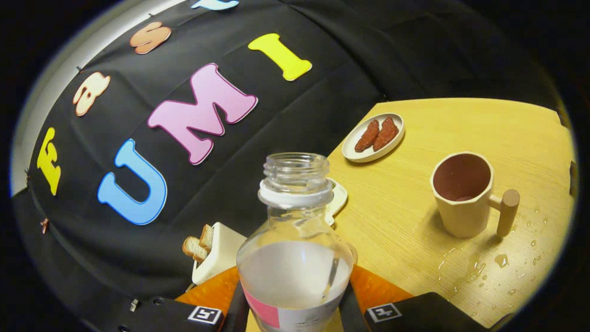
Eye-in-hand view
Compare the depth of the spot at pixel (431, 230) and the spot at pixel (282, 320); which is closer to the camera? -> spot at pixel (282, 320)
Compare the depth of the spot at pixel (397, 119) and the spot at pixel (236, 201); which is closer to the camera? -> spot at pixel (397, 119)
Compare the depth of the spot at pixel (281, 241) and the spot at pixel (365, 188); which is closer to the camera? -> spot at pixel (281, 241)
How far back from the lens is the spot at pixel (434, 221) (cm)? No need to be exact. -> 23
